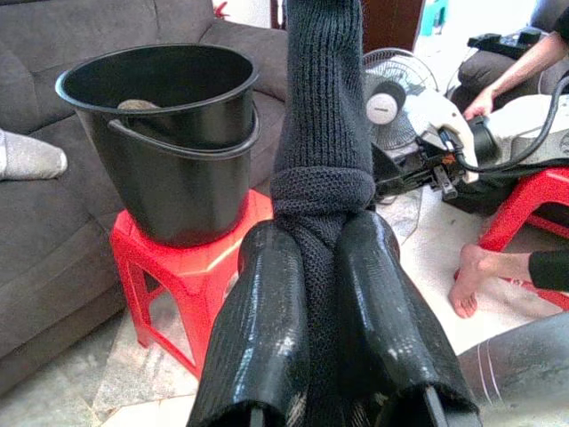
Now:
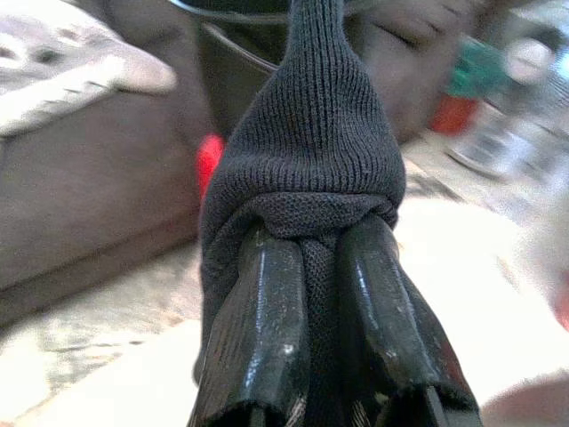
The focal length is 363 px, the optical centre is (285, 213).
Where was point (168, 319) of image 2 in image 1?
[99, 414]
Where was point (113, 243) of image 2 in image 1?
[20, 344]
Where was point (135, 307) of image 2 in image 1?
[55, 411]
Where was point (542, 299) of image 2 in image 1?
[440, 298]
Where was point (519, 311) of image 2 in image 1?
hidden
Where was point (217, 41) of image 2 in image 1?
[121, 131]
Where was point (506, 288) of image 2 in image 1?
hidden
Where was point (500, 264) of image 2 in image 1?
hidden
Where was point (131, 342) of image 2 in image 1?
out of view
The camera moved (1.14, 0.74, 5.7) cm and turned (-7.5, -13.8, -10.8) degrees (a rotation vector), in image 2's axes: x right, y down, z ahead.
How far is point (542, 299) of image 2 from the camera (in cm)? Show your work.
Same point in image 1: (440, 298)
Lens distortion: small
Without the rotation = (440, 298) rotated by (7.5, 13.8, 10.8) degrees = (533, 297)
Shift in x = 533 - 542 = -9 px, too small to triangulate
Depth: about 94.3 cm
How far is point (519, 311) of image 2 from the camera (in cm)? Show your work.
Same point in image 1: hidden, so can't triangulate
Depth: about 92.5 cm
